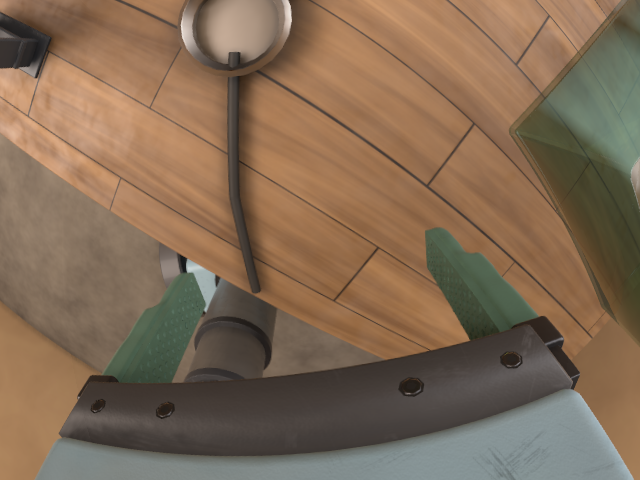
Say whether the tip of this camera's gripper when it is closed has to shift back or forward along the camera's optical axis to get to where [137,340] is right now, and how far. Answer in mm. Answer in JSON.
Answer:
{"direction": "back", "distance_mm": 49}

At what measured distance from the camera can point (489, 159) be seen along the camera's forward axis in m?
0.333

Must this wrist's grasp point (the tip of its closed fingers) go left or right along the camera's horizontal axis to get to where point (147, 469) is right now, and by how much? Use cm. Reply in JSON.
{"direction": "left", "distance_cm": 2.6}

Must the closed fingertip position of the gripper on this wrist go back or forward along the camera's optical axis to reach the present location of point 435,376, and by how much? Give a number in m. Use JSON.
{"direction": "back", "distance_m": 0.096}

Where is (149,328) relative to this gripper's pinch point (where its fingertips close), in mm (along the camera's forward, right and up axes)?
(-42, -59, -19)

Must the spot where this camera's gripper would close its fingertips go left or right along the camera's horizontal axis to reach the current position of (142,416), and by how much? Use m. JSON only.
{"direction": "left", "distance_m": 0.033}

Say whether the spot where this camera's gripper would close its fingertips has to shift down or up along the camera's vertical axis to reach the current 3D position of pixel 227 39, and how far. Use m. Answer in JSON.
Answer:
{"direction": "up", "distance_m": 0.211}

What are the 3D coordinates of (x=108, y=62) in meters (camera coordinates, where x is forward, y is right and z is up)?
(0.274, -0.234, 0.196)

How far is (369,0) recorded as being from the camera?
0.858ft

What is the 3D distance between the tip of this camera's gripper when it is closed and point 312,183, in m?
0.206

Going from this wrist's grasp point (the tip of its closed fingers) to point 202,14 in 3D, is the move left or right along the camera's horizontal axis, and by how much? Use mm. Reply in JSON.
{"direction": "left", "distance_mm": 111}

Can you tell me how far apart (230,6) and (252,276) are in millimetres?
296

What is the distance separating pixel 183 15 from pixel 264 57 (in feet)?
0.302

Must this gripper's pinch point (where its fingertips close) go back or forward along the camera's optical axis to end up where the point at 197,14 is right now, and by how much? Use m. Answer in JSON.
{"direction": "forward", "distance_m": 0.103}

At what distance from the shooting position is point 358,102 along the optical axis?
308 millimetres

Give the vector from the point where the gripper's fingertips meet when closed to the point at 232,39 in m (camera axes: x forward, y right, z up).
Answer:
(0.120, -0.080, 0.210)

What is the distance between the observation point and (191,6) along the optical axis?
0.241m

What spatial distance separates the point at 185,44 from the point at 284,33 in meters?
0.094

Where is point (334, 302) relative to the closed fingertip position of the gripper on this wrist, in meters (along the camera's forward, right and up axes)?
(0.259, 0.023, -0.065)

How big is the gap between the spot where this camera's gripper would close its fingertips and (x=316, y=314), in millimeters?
279
